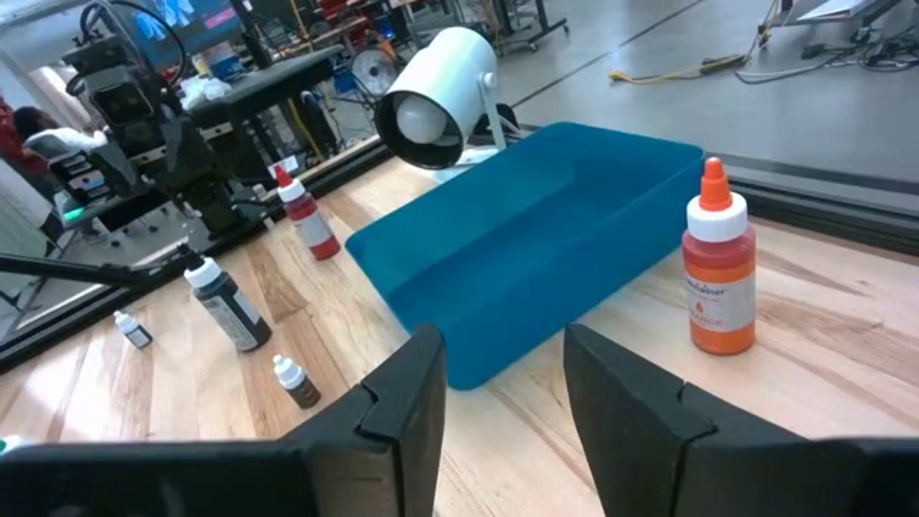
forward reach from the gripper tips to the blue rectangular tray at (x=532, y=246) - 31.6 cm.
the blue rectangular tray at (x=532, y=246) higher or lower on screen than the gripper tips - Higher.
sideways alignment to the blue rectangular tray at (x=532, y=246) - Right by 5.5 cm.
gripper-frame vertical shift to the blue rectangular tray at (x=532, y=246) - Down by 8.5 cm.
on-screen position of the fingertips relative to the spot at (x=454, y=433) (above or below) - Above.
